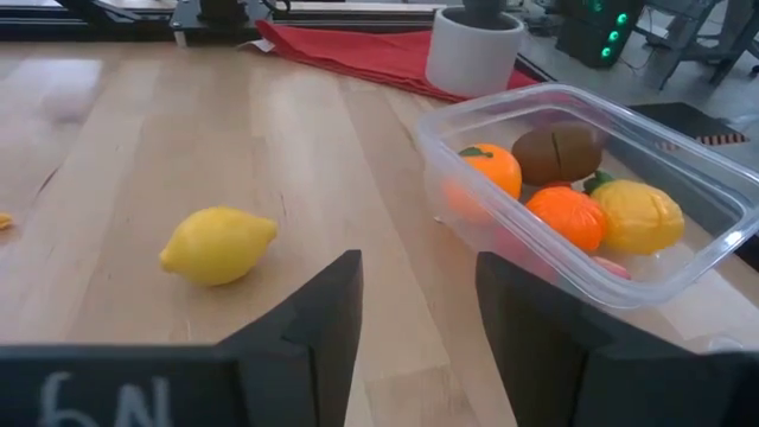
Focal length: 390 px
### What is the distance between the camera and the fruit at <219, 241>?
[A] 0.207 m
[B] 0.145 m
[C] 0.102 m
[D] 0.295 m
[A]

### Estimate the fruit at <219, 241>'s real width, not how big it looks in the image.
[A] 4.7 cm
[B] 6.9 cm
[A]

